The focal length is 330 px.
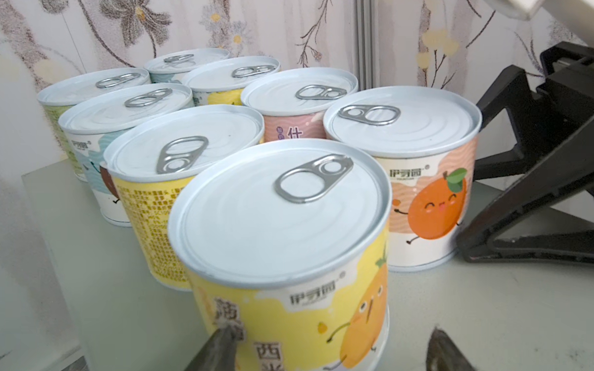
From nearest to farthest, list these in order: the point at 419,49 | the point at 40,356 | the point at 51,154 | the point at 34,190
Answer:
1. the point at 34,190
2. the point at 51,154
3. the point at 40,356
4. the point at 419,49

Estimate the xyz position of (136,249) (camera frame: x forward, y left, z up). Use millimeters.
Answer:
(203, 91, -33)

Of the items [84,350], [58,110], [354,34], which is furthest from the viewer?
[354,34]

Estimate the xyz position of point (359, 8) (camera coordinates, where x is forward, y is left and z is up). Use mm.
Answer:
(779, -159, 417)

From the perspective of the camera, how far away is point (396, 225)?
14.3 cm

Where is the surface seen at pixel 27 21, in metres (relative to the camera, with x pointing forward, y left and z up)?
(0.441, 0.342, 0.198)

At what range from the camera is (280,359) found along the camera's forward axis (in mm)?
103

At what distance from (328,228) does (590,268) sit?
13.1 cm

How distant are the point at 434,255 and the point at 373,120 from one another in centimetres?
6.7

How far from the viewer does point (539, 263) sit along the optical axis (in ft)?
0.48

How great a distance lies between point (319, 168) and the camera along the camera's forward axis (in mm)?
128

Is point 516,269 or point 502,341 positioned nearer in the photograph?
point 502,341

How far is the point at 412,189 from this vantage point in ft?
0.44

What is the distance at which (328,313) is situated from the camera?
95mm

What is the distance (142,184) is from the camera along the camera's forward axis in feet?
0.47

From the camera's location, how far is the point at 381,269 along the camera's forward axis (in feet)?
0.35

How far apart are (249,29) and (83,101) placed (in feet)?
1.52

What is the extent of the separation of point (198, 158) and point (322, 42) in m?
0.70

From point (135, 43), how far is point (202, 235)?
52.4 centimetres

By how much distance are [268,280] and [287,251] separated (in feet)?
0.03

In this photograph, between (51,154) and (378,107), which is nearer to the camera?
(378,107)

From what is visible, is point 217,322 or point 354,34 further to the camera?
point 354,34

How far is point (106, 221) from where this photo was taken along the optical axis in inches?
9.06
